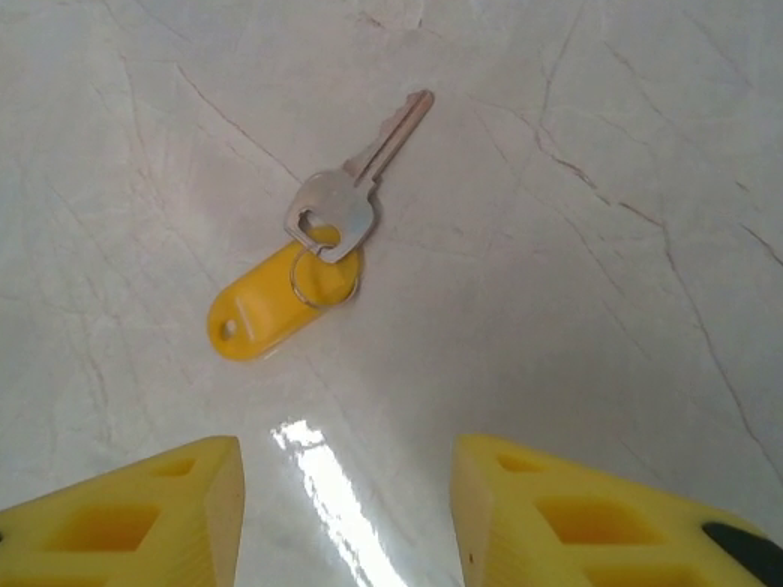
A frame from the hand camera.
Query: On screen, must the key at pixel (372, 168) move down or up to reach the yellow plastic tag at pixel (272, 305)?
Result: Down.
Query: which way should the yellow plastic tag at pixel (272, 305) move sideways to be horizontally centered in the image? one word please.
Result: Right.
